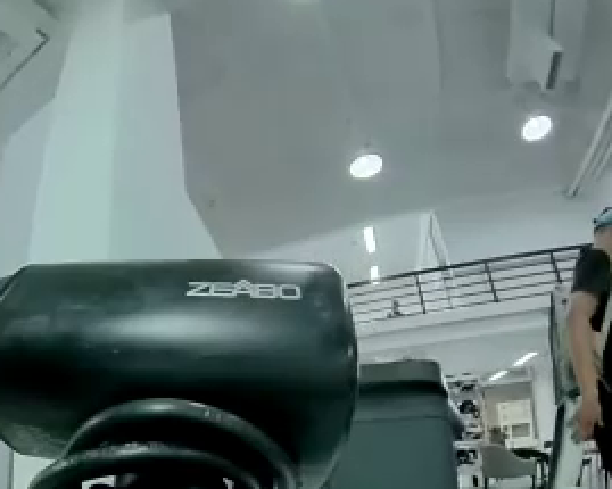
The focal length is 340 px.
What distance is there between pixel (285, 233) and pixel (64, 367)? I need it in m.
The distance is about 7.21 m.
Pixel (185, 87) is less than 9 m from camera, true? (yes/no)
Yes
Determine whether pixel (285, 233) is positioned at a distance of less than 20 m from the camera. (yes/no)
Yes
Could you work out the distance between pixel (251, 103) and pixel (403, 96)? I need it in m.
It comes to 2.18 m.
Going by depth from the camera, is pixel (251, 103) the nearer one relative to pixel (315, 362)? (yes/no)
No
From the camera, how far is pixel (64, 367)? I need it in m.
That's 0.08 m.
